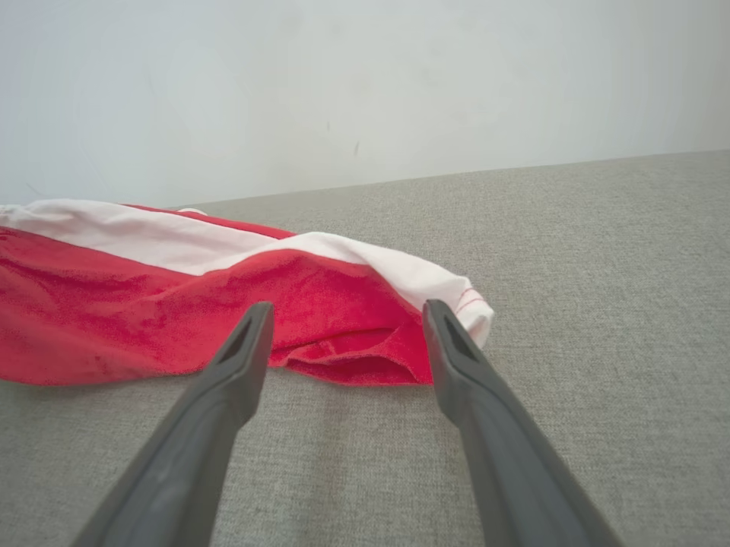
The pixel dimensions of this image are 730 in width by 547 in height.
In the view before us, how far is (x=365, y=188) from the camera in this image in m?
0.38

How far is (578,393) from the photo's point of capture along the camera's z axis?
0.492 ft

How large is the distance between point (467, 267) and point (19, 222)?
281mm

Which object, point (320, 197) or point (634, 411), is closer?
point (634, 411)

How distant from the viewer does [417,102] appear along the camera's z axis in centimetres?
50.2

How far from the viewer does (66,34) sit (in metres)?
0.52

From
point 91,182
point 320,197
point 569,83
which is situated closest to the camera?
point 320,197

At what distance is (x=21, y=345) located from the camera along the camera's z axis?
8.07 inches

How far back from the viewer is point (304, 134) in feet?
1.78

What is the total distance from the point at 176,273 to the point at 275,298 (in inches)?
2.80

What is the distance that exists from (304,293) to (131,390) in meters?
0.11

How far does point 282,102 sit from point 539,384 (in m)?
0.50

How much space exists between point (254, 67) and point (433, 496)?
0.55 m

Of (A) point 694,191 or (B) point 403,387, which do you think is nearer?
(B) point 403,387

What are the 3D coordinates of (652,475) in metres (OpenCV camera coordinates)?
(0.102, 0.071, 0.121)

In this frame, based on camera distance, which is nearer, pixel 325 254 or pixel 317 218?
pixel 325 254

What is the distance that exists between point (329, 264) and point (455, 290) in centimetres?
6.2

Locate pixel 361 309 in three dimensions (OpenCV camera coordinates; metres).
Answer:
(-0.001, 0.018, 0.187)

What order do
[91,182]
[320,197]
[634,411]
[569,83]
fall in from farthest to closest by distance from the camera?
[91,182]
[569,83]
[320,197]
[634,411]

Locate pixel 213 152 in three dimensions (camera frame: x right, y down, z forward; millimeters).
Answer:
(-229, -184, 574)

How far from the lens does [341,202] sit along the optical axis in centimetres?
35.2

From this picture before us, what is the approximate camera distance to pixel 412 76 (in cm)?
48.8

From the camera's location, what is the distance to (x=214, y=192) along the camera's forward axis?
1.989ft
